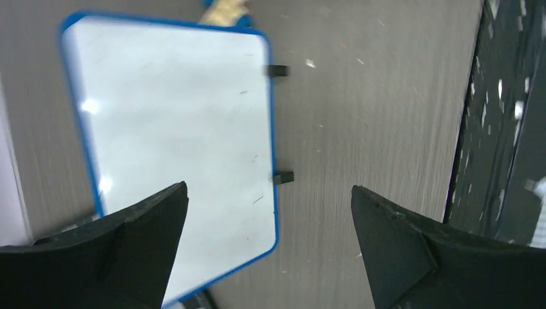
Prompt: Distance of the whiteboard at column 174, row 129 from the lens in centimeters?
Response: 28.5 cm

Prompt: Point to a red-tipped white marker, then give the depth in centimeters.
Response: I can't find the red-tipped white marker in this picture.

